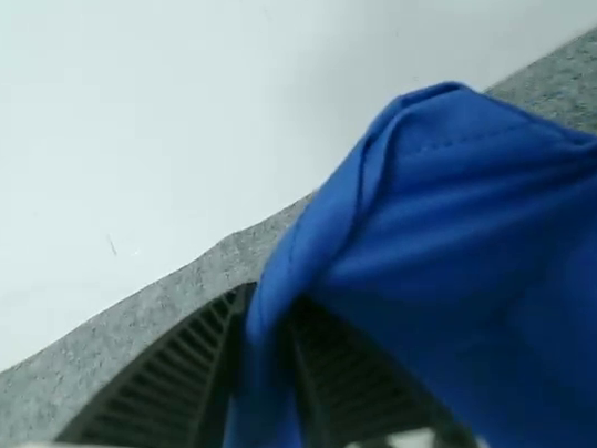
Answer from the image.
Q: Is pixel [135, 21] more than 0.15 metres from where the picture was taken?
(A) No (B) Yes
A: B
